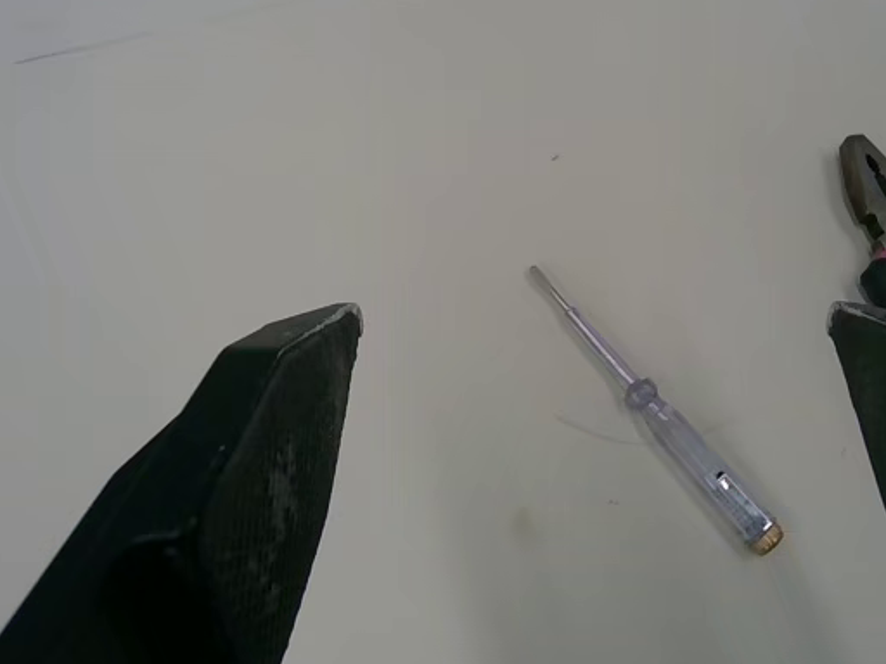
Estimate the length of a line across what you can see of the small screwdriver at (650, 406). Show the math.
Physical span ≈ 13.5 cm
Edges: (532, 269), (772, 548)
Span in pixels = sqrt((772 - 532)^2 + (548 - 269)^2) = 368 px
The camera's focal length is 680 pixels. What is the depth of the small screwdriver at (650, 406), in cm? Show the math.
Depth = focal length * physical span / span in pixels = 680 * 13.5 / 368 = 24.9 cm
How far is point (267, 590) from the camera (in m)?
0.068
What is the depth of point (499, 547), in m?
0.232
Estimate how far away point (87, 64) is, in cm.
34.0
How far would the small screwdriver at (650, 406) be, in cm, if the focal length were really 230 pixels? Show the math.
Depth = focal length * physical span / span in pixels = 230 * 13.5 / 368 = 8.4 cm
